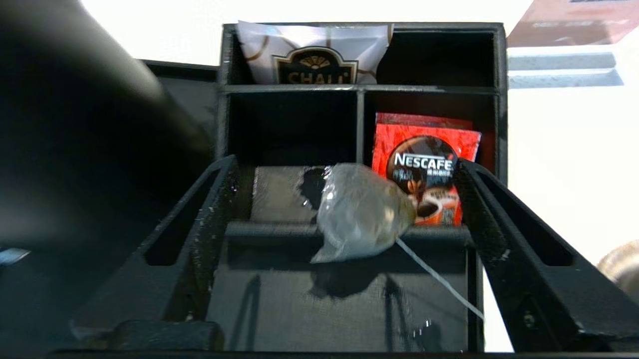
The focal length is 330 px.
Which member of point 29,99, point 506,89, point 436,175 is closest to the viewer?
point 29,99

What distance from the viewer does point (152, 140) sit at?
0.584ft

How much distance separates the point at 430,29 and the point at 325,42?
61 millimetres

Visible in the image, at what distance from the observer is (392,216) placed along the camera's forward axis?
0.160 metres

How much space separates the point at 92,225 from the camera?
0.567 ft

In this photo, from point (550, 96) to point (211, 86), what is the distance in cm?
28.9

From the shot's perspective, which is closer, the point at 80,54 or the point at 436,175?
the point at 80,54

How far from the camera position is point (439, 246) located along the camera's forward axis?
0.231 m

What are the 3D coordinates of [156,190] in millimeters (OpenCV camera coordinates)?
(-99, 3, 197)

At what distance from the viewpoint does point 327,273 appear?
23.6 cm

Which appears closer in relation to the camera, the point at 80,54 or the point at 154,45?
the point at 80,54

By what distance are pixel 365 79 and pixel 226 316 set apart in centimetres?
18.8

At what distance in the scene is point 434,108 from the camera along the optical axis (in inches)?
7.92

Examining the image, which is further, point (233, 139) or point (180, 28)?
point (180, 28)

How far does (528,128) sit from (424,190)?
0.126 metres

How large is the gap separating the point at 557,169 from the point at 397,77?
153mm

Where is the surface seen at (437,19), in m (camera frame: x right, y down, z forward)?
(0.108, -0.154, 0.300)

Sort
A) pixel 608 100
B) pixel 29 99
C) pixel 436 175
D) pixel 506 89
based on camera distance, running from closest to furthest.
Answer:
pixel 29 99
pixel 506 89
pixel 436 175
pixel 608 100

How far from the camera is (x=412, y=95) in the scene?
190 mm

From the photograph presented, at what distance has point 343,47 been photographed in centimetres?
19.0

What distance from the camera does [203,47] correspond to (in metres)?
0.299

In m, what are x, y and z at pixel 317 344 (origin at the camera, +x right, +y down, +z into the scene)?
(-0.002, 0.110, 0.224)

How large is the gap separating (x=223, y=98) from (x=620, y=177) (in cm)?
29.9
